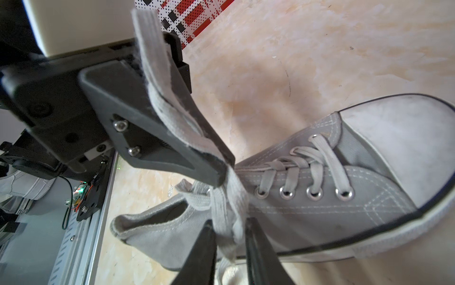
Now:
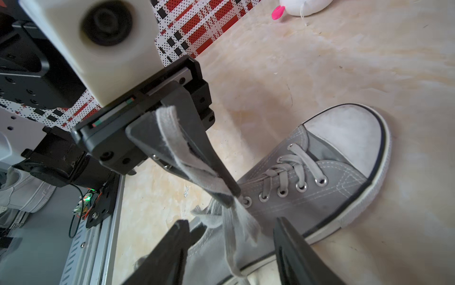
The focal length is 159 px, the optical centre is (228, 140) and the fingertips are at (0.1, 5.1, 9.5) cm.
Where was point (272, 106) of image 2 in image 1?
[267, 96]
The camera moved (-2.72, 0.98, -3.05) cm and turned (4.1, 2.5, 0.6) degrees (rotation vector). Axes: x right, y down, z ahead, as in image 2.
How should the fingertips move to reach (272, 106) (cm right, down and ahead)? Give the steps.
In image 1: (267, 96)
Lens distortion: small
Without the rotation = (267, 96) rotated by (-4.1, -2.5, -0.6) degrees = (259, 108)
Parallax in x = 259 - 272 = -13 px
Pixels from centre = 259 - 228 = 31 px
Depth = (focal length · move right - pixels from centre · move ahead) / parallax = (159 · (-2.72) - 31 · (-3.05)) / (-13) = (-432.48 - (-94.55)) / (-13) = -337.93 / (-13) = 26.0 cm
Right of the camera ≈ 7.2 cm
Down from the camera ≈ -5.2 cm
Offset = (right, down, depth) - fingertips = (7.2, -5.2, 26.0) - (0.1, 5.1, 9.5) = (7.1, -10.3, 16.5) cm
Is that point where the fingertips would close? no
